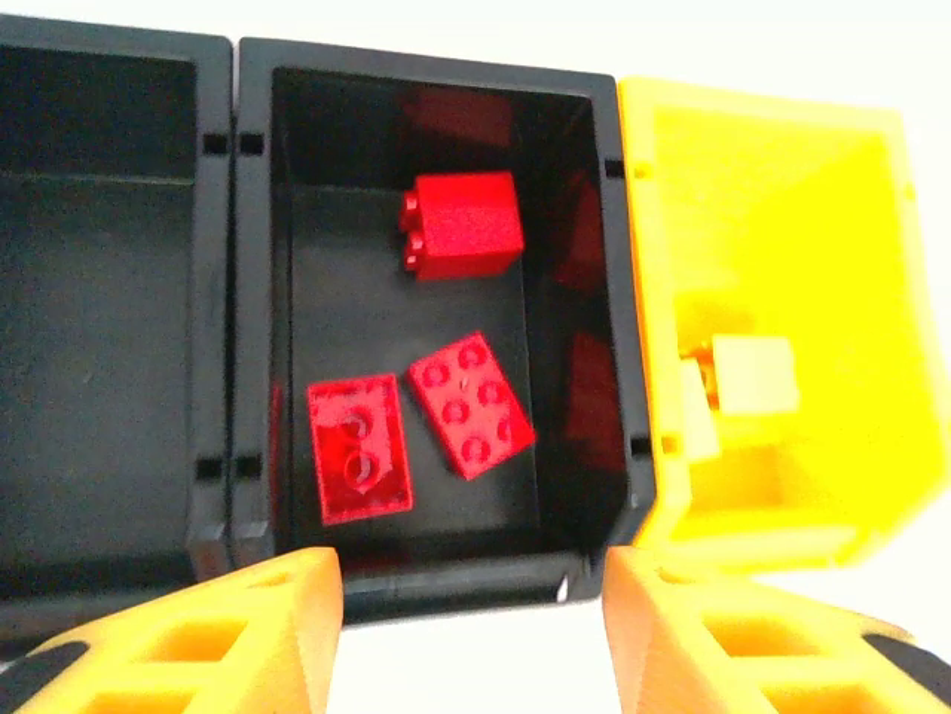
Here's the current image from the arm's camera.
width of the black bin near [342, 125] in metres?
From the image, the width of the black bin near [342, 125] is estimated at 0.117 m.
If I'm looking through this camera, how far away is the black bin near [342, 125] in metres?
Seen from the camera, the black bin near [342, 125] lies at a depth of 0.203 m.
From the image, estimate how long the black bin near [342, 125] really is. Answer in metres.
The physical length of the black bin near [342, 125] comes to roughly 0.182 m.
